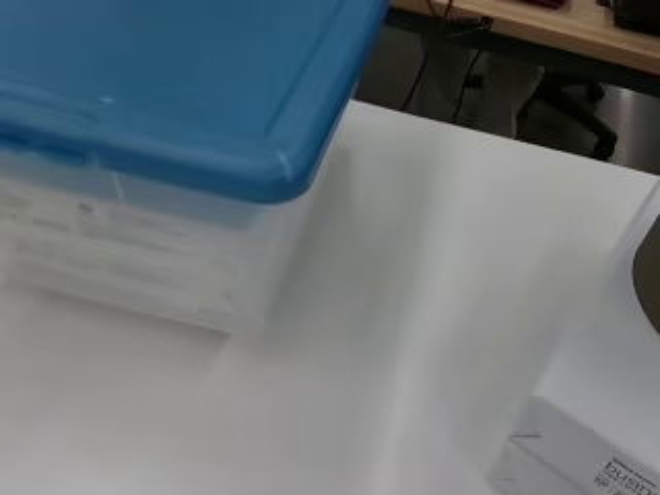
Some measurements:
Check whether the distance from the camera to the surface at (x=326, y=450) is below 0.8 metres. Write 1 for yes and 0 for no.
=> 1
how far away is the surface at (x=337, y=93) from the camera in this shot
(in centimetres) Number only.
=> 33.8
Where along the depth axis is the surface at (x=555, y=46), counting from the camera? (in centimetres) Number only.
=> 106.0
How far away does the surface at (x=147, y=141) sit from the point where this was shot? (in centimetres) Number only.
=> 29.3
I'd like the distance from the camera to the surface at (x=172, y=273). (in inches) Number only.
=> 15.7
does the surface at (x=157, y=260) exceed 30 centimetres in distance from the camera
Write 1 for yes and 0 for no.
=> 1
